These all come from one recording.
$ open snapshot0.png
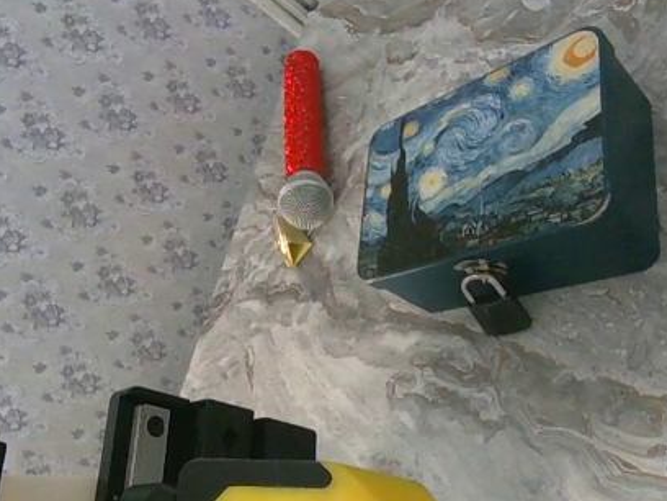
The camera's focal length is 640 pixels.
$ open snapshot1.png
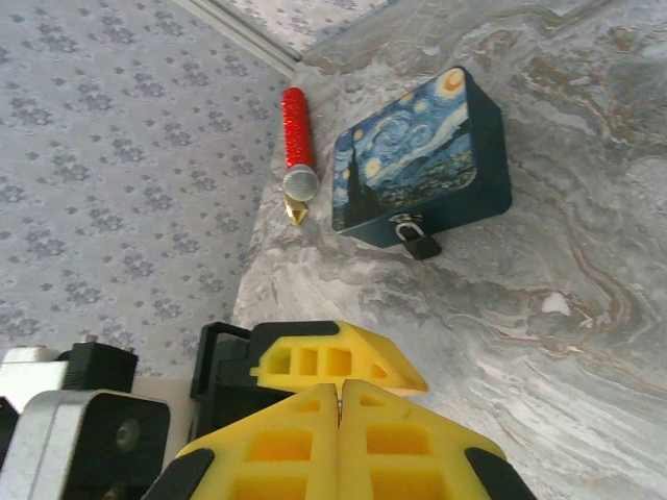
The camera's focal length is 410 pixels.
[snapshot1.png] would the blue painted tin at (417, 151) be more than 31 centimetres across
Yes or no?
No
